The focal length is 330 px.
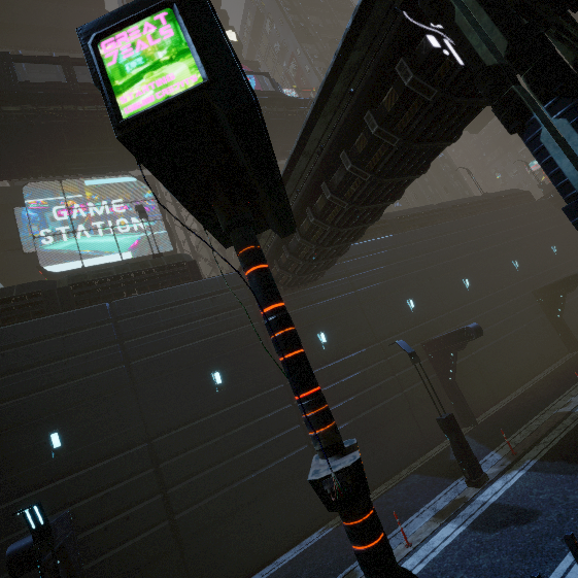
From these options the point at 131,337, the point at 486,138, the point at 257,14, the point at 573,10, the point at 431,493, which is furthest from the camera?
the point at 486,138

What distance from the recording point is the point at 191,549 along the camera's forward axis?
469 inches

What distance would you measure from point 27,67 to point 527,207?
46986 mm

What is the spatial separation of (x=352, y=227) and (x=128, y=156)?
1737 cm

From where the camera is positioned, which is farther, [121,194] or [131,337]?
[121,194]

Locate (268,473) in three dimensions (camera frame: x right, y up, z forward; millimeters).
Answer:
(-835, -7646, 13534)

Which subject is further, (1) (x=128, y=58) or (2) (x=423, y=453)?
(2) (x=423, y=453)

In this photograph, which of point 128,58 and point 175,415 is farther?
point 175,415

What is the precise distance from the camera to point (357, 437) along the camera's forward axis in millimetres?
15418

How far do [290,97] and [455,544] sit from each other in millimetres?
26849

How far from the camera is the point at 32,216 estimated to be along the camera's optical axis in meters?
24.7

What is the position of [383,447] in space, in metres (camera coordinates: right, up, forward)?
(4.64, -7.75, 15.84)

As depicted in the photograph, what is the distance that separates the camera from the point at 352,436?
15.3m

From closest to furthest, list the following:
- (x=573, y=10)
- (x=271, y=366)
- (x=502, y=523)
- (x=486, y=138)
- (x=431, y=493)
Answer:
(x=573, y=10) < (x=502, y=523) < (x=431, y=493) < (x=271, y=366) < (x=486, y=138)

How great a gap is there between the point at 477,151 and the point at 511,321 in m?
67.0

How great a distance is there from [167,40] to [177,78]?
402 millimetres

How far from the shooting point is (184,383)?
1406 cm

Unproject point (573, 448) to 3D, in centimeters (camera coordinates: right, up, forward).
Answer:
(984, -552, 1108)

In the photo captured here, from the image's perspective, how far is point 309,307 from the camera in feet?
56.8

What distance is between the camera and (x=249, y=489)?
13081mm

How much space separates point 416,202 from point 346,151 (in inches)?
1391

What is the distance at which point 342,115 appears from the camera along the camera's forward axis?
9.04 metres

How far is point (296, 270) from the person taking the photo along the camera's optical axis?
594 inches
